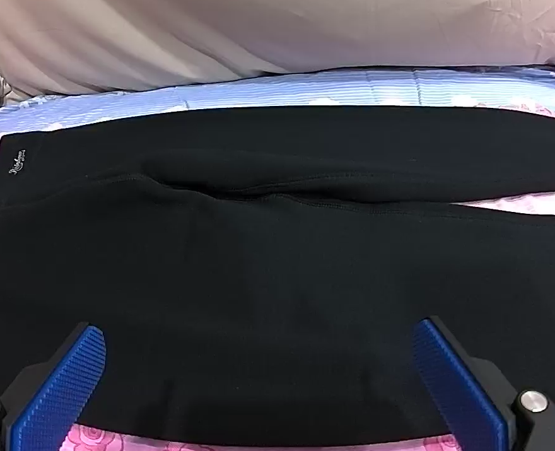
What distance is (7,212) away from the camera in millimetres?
292

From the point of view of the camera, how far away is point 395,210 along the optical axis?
28.5 cm

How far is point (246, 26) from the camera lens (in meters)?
0.433

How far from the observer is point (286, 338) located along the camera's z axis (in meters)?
0.215

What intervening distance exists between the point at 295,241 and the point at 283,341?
78 mm

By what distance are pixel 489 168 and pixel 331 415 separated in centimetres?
26.8

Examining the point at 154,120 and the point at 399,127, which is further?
the point at 154,120

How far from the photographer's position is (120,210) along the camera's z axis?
0.289m

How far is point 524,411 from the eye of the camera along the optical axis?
6.7 centimetres

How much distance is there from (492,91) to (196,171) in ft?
1.403

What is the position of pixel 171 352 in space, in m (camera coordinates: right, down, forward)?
(-0.060, 0.074, 0.209)

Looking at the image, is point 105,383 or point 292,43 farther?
point 292,43

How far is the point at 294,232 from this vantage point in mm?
274

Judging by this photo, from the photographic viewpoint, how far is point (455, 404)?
0.088m

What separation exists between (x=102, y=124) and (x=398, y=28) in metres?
0.378

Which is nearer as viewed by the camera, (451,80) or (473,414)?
(473,414)

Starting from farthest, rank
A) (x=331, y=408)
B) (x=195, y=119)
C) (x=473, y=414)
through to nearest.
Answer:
(x=195, y=119)
(x=331, y=408)
(x=473, y=414)

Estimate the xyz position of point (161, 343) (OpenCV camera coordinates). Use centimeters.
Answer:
(-6.7, 7.0, 21.3)

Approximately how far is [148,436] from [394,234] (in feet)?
0.676

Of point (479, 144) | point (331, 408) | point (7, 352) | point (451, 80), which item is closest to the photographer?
point (331, 408)

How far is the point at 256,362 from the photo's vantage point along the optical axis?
205mm

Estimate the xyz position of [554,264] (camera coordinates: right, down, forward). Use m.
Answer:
(0.209, 0.031, 0.237)

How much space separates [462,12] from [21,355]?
1.815ft
